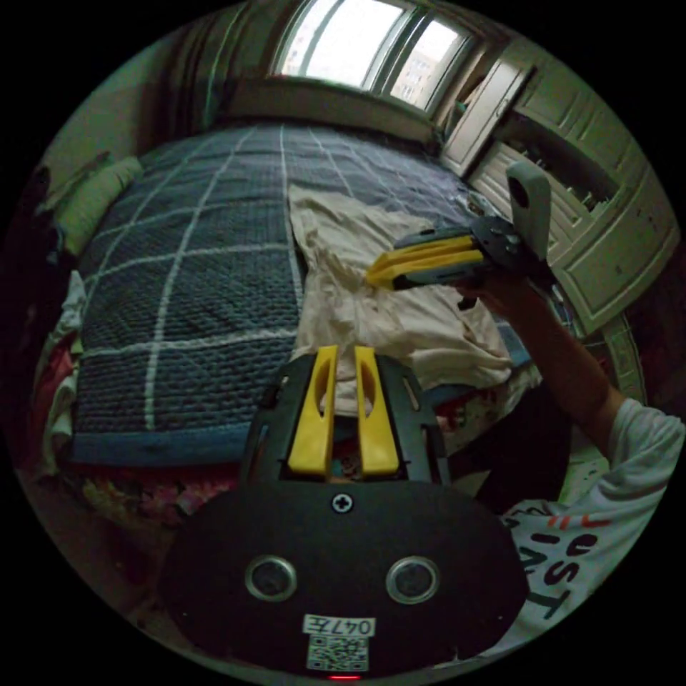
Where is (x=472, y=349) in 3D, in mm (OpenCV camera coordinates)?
(279, 1, 395)

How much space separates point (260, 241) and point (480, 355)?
546mm

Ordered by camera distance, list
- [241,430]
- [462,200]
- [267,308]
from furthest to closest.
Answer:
[462,200], [267,308], [241,430]

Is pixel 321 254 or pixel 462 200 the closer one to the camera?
pixel 321 254

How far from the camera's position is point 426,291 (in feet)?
1.471

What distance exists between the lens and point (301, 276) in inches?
14.27

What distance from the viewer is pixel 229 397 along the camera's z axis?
237 mm

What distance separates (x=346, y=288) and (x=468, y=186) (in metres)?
2.152

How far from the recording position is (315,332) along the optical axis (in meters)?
0.307

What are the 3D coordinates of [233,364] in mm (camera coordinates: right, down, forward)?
(-160, 22, 257)

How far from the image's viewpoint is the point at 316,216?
464 millimetres

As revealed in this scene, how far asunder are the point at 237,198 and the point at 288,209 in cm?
16.6

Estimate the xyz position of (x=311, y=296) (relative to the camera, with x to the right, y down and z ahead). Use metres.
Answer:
(-0.061, -0.091, 0.334)

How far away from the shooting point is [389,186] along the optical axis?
2.545 feet

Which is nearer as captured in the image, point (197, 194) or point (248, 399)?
point (248, 399)

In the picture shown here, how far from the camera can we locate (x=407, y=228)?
0.580 metres

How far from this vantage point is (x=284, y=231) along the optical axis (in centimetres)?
40.6

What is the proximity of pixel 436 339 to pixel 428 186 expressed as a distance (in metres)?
1.266

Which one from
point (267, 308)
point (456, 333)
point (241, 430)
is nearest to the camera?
point (241, 430)

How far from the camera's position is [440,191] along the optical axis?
1018 mm

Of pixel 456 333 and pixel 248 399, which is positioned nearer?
pixel 248 399

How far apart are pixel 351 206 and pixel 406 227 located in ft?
0.640

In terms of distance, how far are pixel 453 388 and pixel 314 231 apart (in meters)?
0.458
